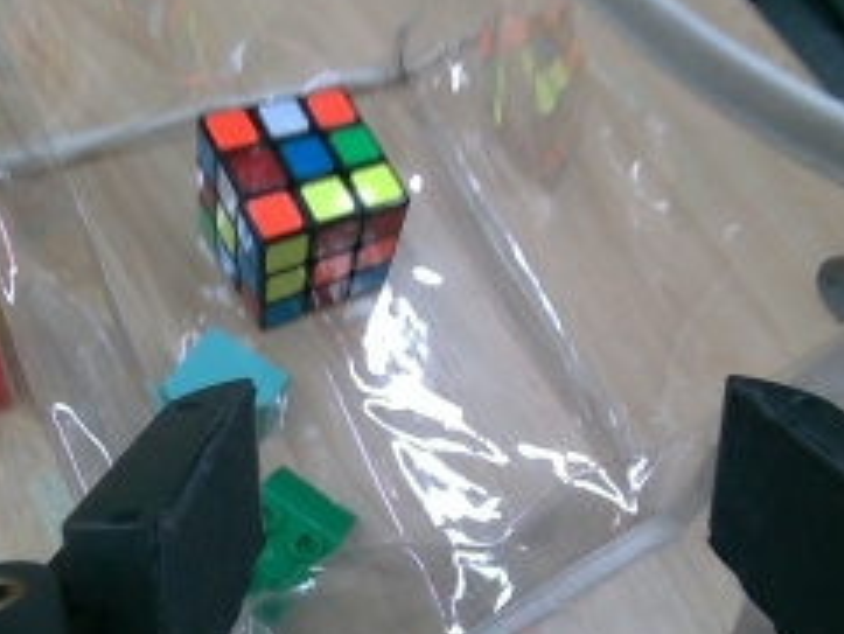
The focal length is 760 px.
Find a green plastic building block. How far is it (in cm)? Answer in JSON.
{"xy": [306, 523], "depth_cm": 24.4}
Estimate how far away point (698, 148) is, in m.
0.39
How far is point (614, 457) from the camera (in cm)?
30.4
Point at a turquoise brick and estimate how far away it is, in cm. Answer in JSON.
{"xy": [218, 362], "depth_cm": 24.8}
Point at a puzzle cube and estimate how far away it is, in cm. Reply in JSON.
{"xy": [302, 194], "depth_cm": 25.2}
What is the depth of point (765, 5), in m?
1.60
